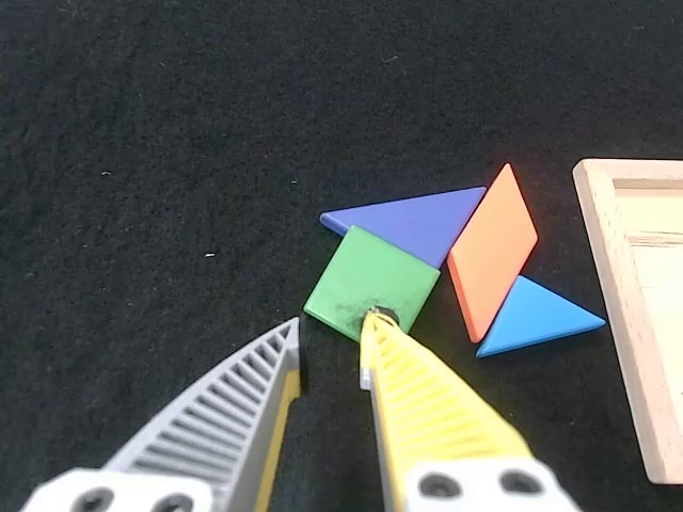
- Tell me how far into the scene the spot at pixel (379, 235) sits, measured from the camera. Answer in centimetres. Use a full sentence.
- The estimated depth of the spot at pixel (379, 235) from the camera is 17.4 centimetres.
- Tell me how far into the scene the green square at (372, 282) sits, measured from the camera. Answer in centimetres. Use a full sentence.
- The estimated depth of the green square at (372, 282) from the camera is 16.1 centimetres.
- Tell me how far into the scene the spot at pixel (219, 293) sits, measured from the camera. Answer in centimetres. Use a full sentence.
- The estimated depth of the spot at pixel (219, 293) from the camera is 17.0 centimetres.
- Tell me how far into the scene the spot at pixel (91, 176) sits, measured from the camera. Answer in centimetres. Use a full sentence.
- The estimated depth of the spot at pixel (91, 176) from the camera is 18.6 centimetres.
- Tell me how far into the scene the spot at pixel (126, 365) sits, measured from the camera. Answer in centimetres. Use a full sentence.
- The estimated depth of the spot at pixel (126, 365) from the camera is 15.9 centimetres.
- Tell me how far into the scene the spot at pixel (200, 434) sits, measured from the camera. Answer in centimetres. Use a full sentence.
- The estimated depth of the spot at pixel (200, 434) from the camera is 9.3 centimetres.
